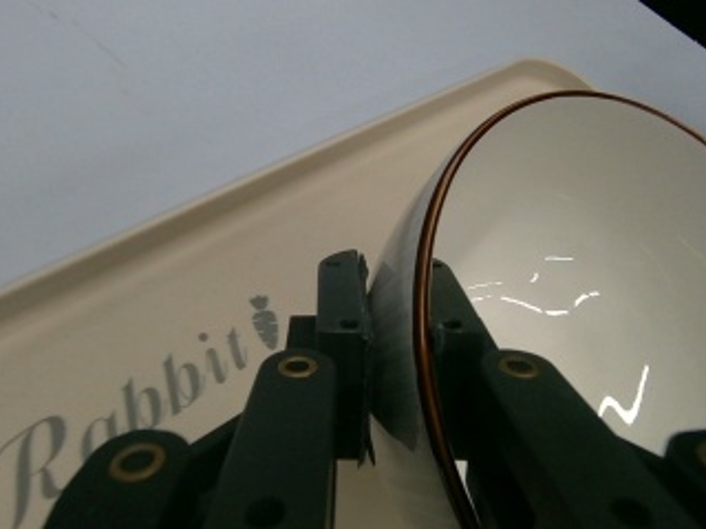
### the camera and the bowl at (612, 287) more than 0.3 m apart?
No.

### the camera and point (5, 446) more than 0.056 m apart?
Yes.

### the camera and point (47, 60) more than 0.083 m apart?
Yes.

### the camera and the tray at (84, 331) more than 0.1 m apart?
Yes.

